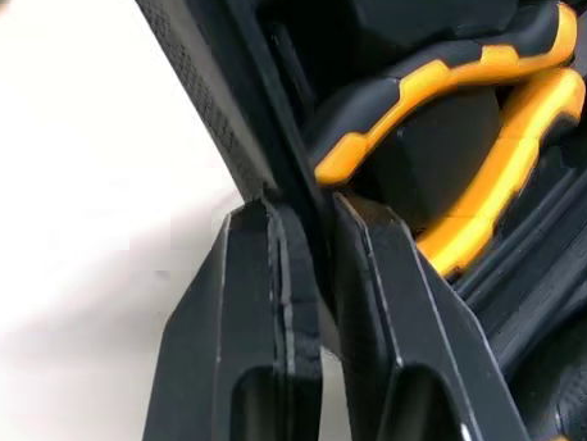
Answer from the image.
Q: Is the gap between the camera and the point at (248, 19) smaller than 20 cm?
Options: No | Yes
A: Yes
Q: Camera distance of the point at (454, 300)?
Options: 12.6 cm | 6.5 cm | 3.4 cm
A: 6.5 cm
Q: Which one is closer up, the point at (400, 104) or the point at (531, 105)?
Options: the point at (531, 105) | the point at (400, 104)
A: the point at (400, 104)
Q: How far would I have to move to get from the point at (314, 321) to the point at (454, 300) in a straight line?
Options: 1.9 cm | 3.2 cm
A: 1.9 cm
